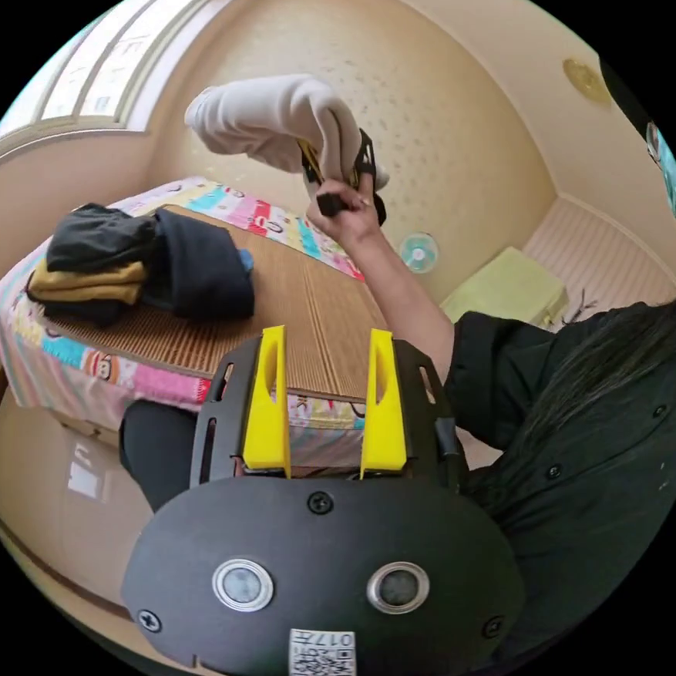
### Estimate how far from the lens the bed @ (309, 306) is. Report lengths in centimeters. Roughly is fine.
67cm

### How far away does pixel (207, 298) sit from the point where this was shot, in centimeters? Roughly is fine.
35cm

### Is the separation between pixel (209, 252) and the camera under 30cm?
no

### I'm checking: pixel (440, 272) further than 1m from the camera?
yes

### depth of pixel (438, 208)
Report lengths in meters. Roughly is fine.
1.58m

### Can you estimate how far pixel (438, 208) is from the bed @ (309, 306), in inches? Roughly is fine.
66in

